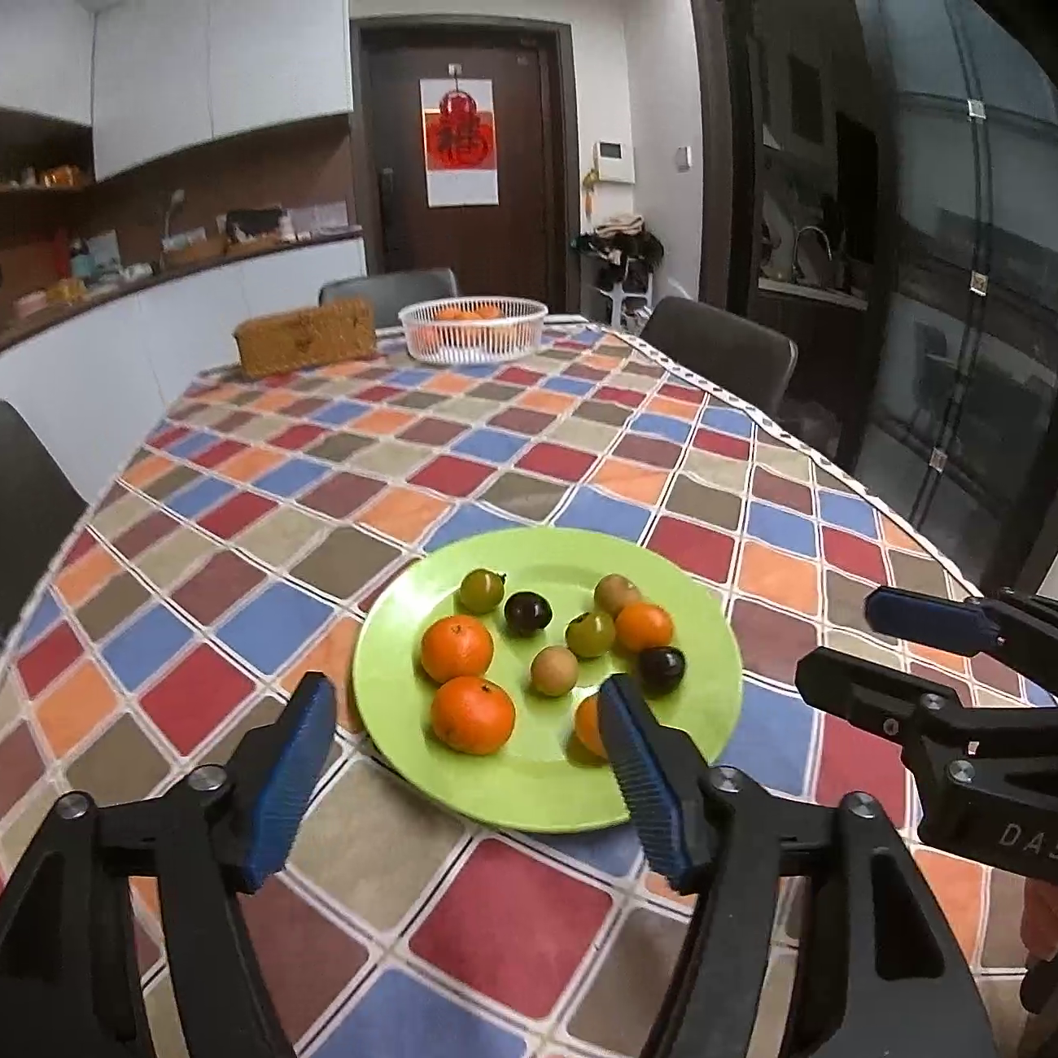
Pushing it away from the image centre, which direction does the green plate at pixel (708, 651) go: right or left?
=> right
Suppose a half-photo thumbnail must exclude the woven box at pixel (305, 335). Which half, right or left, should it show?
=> right
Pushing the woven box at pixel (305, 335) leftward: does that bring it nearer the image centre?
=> no
